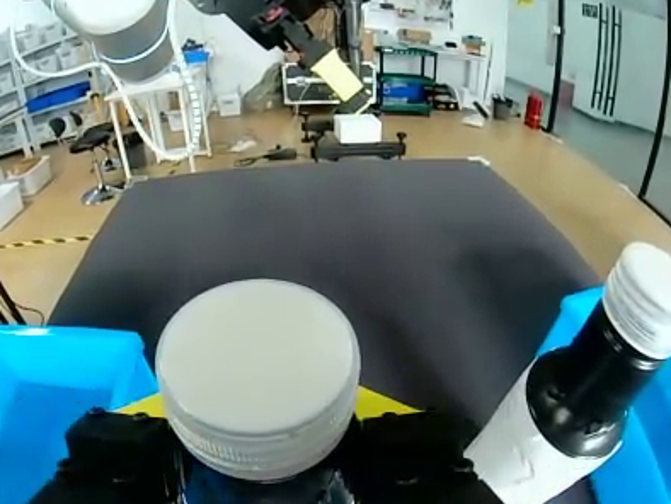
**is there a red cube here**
No.

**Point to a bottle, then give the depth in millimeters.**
(259,366), 69 millimeters

